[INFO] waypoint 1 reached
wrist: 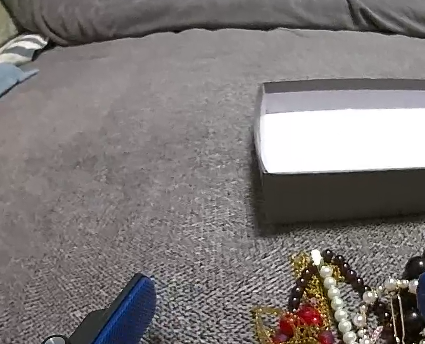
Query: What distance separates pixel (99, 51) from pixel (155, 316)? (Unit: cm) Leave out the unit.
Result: 75.9
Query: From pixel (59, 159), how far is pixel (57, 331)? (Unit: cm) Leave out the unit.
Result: 22.2
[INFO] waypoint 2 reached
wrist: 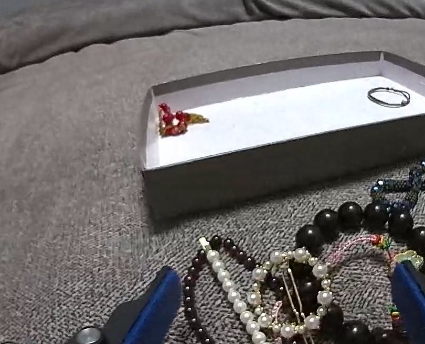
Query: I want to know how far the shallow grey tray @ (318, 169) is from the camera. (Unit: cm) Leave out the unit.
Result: 19.1
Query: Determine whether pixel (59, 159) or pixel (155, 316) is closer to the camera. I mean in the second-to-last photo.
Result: pixel (155, 316)
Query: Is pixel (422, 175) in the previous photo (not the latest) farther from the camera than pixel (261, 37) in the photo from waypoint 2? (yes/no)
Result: no
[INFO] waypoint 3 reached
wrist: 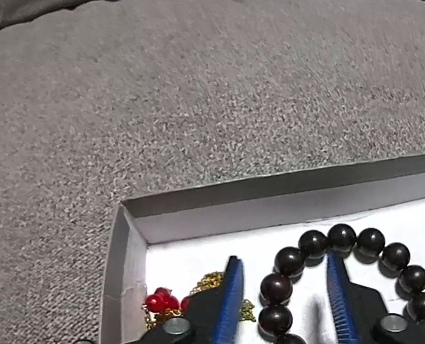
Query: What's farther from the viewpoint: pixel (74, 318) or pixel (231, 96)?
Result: pixel (231, 96)
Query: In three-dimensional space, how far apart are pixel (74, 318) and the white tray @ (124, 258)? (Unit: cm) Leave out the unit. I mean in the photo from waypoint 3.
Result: 4.7
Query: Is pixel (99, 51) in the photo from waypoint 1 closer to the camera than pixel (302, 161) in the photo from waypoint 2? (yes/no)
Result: no
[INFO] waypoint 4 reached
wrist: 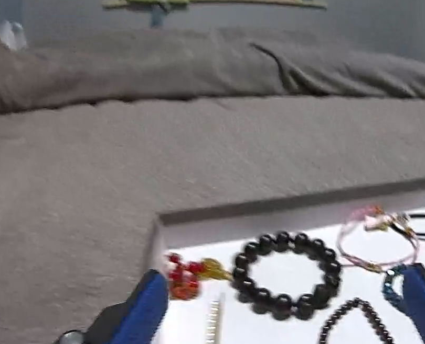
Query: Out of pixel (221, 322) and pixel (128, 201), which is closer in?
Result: pixel (221, 322)
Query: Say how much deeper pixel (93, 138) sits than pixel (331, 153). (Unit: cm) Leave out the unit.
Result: 10.7
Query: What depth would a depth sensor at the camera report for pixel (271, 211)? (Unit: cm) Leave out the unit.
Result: 27.2
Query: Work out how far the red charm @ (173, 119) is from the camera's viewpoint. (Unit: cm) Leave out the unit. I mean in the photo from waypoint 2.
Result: 31.0
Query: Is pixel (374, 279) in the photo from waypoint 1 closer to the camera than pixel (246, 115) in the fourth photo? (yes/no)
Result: yes
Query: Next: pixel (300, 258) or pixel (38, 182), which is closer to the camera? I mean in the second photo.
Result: pixel (300, 258)
